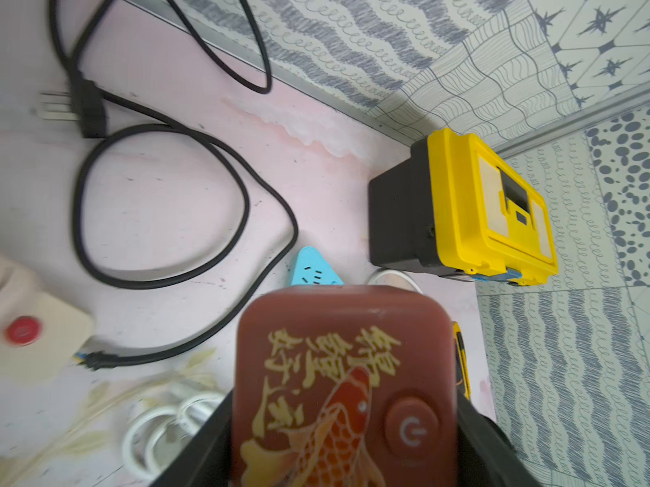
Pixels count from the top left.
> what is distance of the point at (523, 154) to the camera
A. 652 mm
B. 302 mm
A. 652 mm
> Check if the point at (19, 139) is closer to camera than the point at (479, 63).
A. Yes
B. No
A. Yes
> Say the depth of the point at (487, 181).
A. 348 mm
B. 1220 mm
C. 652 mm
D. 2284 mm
A. 348 mm
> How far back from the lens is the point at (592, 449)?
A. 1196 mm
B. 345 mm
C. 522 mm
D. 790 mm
C. 522 mm
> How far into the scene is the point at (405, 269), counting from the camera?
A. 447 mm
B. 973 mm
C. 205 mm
A. 447 mm
